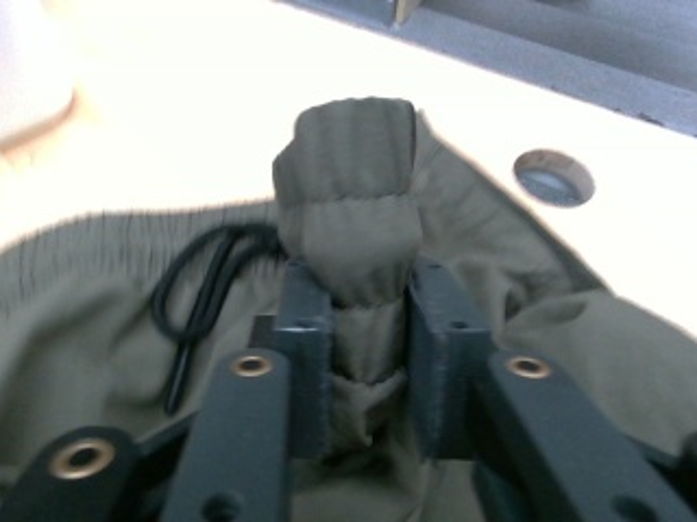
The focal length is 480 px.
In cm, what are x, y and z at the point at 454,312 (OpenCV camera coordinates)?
(1.8, 0.9, 8.3)

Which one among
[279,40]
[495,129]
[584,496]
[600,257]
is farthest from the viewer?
[279,40]

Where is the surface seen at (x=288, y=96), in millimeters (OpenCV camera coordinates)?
(-43, -116, 332)

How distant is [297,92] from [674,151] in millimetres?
255

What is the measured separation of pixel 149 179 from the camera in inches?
11.05

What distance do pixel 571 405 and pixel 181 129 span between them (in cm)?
30.0

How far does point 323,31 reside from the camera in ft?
1.245

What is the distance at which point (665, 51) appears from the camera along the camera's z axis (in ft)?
4.793

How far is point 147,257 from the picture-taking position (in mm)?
221

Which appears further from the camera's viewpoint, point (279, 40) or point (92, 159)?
point (279, 40)

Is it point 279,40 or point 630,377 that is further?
point 279,40

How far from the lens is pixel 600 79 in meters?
1.369

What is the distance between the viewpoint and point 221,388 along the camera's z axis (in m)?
0.063

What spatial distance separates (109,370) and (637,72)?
162.4 centimetres

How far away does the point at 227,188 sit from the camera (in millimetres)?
280

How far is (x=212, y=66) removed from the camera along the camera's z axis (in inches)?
13.63

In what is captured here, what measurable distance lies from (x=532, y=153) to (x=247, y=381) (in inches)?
11.59
